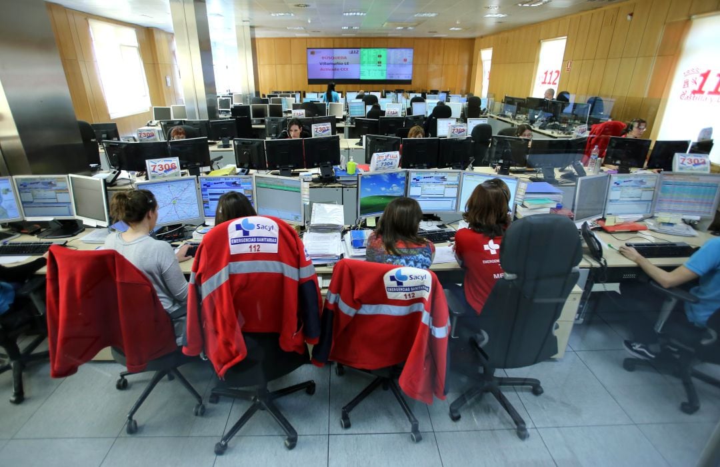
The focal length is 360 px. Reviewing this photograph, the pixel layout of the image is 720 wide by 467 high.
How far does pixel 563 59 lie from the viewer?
30.0 feet

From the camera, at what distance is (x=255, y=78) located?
12.3 meters

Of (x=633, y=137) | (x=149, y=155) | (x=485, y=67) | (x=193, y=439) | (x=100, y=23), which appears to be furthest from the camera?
(x=485, y=67)

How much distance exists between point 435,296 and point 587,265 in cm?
154

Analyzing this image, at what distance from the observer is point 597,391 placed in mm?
2182

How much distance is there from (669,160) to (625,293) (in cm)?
256

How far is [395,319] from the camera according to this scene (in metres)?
1.74

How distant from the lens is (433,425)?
214cm

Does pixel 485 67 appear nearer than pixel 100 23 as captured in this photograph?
No

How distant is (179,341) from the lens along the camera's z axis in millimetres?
2014

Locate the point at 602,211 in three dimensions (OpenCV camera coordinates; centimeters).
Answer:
(205, -19, 304)

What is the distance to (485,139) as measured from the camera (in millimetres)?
5211

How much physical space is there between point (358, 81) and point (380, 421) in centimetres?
1442

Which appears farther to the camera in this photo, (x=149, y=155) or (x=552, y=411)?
(x=149, y=155)

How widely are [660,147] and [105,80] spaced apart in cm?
1138

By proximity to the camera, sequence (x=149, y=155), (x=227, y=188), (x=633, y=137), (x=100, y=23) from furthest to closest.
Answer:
(x=100, y=23), (x=633, y=137), (x=149, y=155), (x=227, y=188)

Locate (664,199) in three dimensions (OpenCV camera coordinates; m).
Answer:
(2.55, -0.28, 3.01)

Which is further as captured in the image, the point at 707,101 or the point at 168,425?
the point at 707,101

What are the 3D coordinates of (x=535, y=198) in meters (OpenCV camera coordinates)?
(1.41, -0.28, 2.89)

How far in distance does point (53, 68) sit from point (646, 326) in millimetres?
5180

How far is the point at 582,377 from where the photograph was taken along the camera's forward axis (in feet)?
7.86

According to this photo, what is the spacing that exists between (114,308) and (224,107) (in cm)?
928

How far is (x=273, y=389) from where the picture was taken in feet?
7.80
